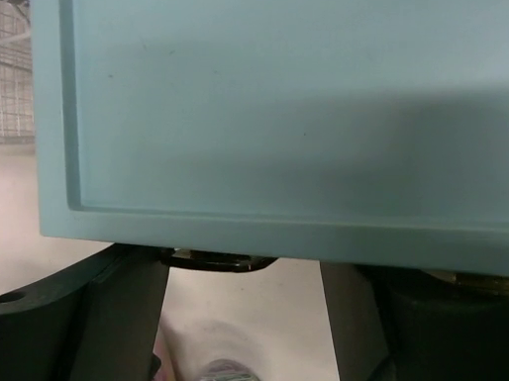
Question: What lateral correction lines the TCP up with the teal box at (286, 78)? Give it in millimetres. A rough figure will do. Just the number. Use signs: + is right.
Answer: +11

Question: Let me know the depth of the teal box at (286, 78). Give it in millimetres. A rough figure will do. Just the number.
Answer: 83

